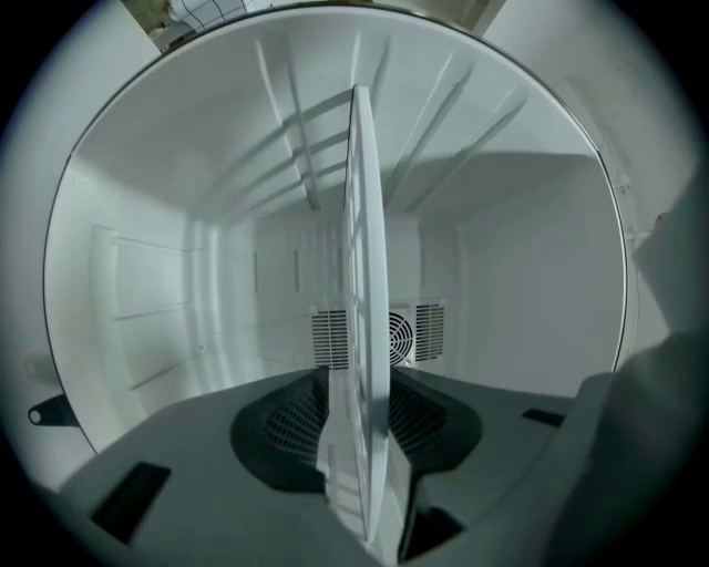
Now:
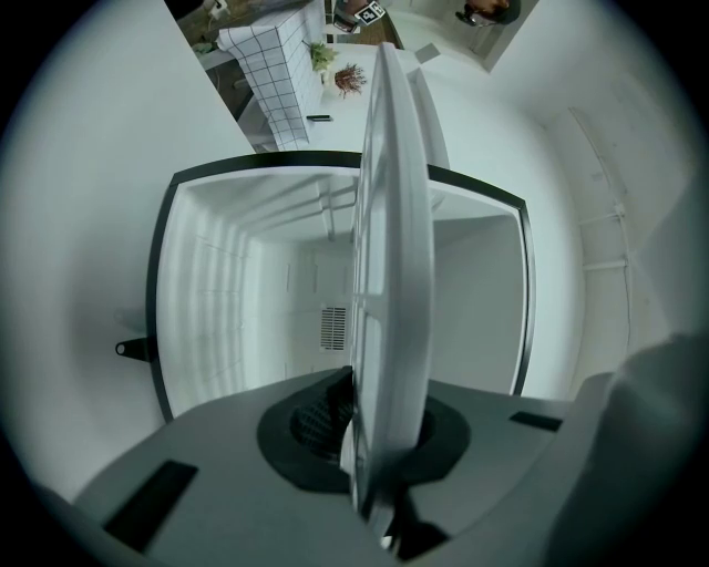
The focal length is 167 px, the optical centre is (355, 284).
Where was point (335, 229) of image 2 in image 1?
[317, 186]
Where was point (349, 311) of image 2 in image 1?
[349, 316]
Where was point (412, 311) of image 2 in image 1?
moved
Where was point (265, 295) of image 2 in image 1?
[228, 301]
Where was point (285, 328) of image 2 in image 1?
[262, 346]
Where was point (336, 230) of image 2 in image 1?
[319, 187]
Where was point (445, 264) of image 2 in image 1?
[488, 234]
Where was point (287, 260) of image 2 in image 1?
[253, 247]
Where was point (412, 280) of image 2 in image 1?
moved
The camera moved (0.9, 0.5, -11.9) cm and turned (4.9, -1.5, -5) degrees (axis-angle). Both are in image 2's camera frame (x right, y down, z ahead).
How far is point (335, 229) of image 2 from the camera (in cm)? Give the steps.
In image 1: (317, 186)
Lens distortion: too large to triangulate
Depth ≈ 27.0 cm
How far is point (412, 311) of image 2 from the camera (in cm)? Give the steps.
In image 1: it moved, so can't triangulate
Depth ≈ 4.2 cm
